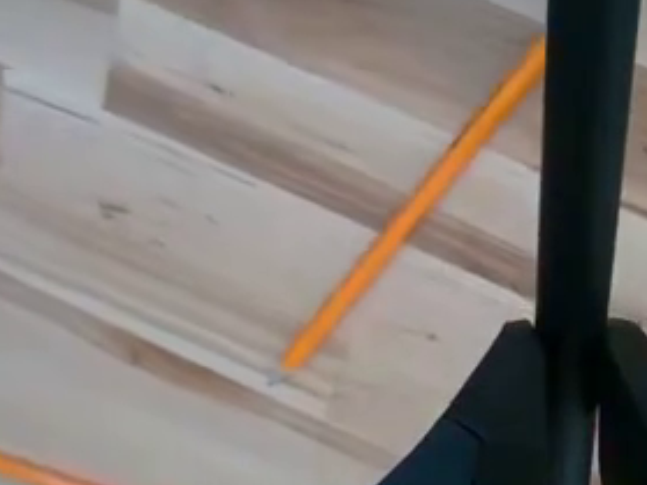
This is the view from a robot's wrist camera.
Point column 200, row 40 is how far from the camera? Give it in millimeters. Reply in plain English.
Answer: The range from the camera to point column 200, row 40 is 268 millimeters.
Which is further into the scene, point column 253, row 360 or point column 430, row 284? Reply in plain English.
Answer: Seen from the camera, of point column 253, row 360 and point column 430, row 284 the further one is point column 253, row 360.
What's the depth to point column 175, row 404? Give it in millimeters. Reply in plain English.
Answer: Relative to the camera, point column 175, row 404 sits at a depth of 337 millimeters.
